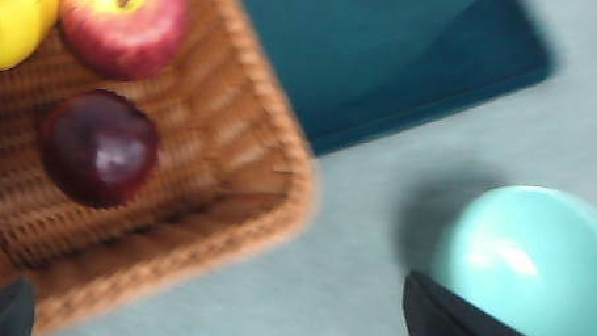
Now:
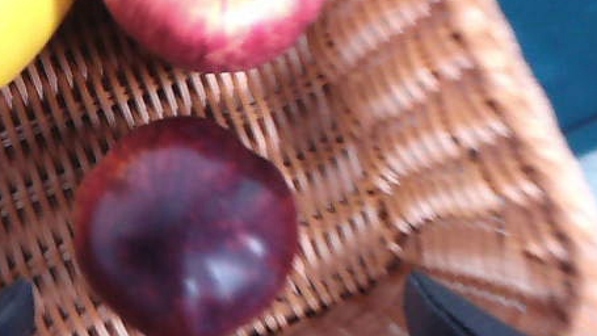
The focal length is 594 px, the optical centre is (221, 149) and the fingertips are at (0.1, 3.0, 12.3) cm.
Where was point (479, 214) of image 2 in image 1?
[255, 159]
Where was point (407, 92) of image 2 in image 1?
[221, 99]
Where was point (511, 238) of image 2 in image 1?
[266, 166]
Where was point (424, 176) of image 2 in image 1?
[231, 145]
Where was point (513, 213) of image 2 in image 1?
[267, 153]
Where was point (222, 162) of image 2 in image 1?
[124, 105]
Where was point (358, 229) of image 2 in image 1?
[198, 178]
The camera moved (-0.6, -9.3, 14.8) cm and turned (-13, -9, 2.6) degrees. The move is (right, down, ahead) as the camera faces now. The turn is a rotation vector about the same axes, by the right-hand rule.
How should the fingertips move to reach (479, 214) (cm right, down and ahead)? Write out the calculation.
In image 1: (255, 159)
Lens distortion: small
Without the rotation = (255, 159) rotated by (13, 9, -2.6) degrees = (350, 17)
Shift in y = 17 - 214 = -197 px
Pixels from centre = 17 - 149 = -132 px
Depth = (focal length * move down - pixels from centre * move ahead) / shift = (594 * (-9.3) - (-132) * 14.8) / (-197) = (-5524.2 - (-1953.6)) / (-197) = -3570.6 / (-197) = 18.1 cm
Right of the camera = (x - centre x) * depth / focal length = (479 - 221) * 18.1 / 594 = 7.9 cm
Down from the camera = (y - centre y) * depth / focal length = (214 - 149) * 18.1 / 594 = 2.0 cm
Offset = (right, down, depth) - fingertips = (7.9, 2.0, 18.1) - (0.1, 3.0, 12.3) = (7.8, -1.0, 5.8) cm
If I closed now, would that point be between the fingertips? no
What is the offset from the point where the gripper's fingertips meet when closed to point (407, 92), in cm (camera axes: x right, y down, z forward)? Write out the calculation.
In image 1: (221, 99)
Lens distortion: small
Without the rotation = (221, 99) rotated by (13, 9, -2.6) degrees = (312, -46)
Shift in y = -46 - 92 = -138 px
Pixels from centre = -46 - 149 = -195 px
Depth = (focal length * move down - pixels from centre * move ahead) / shift = (594 * (-9.3) - (-195) * 14.8) / (-138) = (-5524.2 - (-2886)) / (-138) = -2638.2 / (-138) = 19.1 cm
Right of the camera = (x - centre x) * depth / focal length = (407 - 221) * 19.1 / 594 = 6.0 cm
Down from the camera = (y - centre y) * depth / focal length = (92 - 149) * 19.1 / 594 = -1.8 cm
Offset = (right, down, depth) - fingertips = (6.0, -1.8, 19.1) - (0.1, 3.0, 12.3) = (5.9, -4.8, 6.8) cm
If I closed now, would that point be between the fingertips? no
